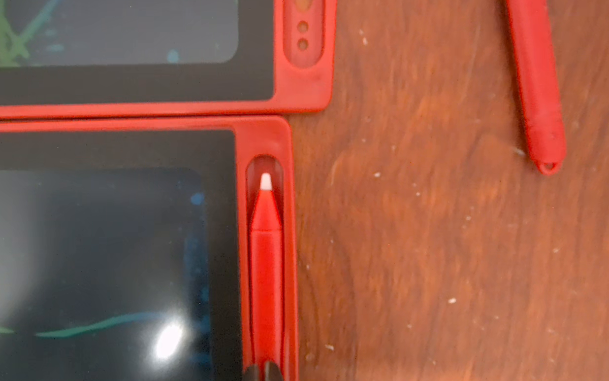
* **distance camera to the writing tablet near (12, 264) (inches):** 3.4
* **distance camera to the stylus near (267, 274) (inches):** 3.6
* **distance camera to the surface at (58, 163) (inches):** 3.3
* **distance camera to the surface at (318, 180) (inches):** 3.7
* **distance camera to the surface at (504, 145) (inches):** 3.8
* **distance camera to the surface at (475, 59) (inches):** 3.7
